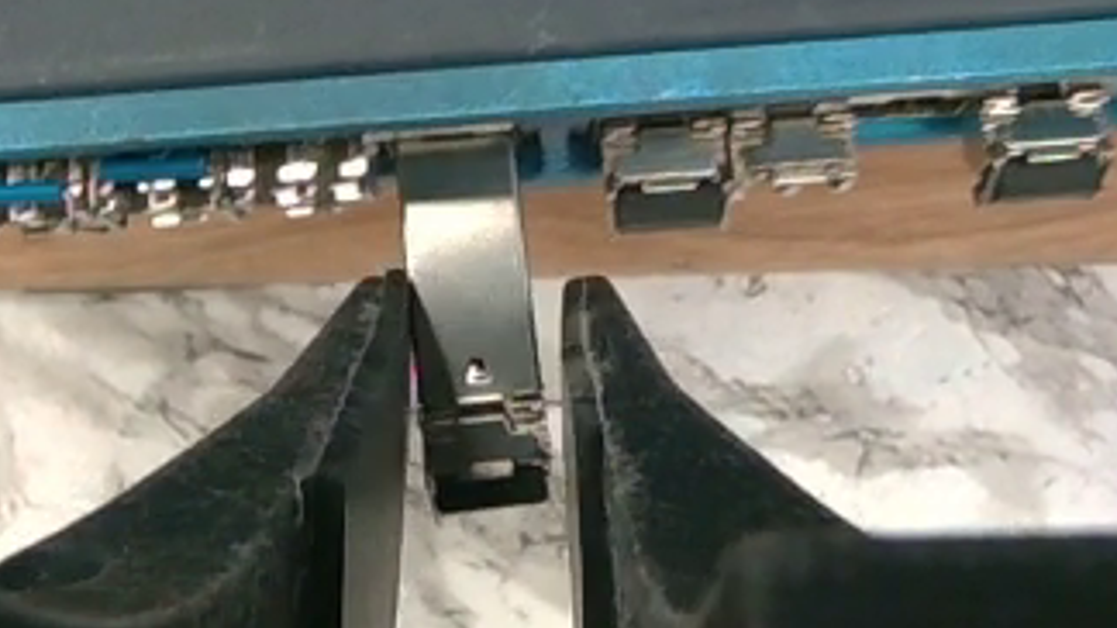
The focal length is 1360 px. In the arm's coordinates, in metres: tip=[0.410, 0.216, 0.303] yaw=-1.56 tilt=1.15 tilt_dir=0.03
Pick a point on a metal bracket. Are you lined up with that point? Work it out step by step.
Metal bracket: pixel (484, 426)
Going straight down, the gripper lands at: (499, 304)
Offset right in the picture ≈ -0.002 m
Offset up in the picture ≈ -0.013 m
Picture right, in the arm's axes = (cos(yaw), sin(yaw)) = (cos(-1.56), sin(-1.56)) = (0.011, -1.000)
Picture up, in the arm's axes = (-sin(yaw), cos(yaw)) = (1.000, 0.011)
Move = offset right × picture right + offset up × picture up = -0.002 × (0.011, -1.000) + (-0.013) × (1.000, 0.011) = (-0.013, 0.002) m
Goal = tip + move = (0.410, 0.216) + (-0.013, 0.002) = (0.397, 0.218) m
Length of the move = √((-0.013)² + 0.002²) = 0.013 m
Lined up (within 0.02 m)? 0.013 < 0.02, so yes
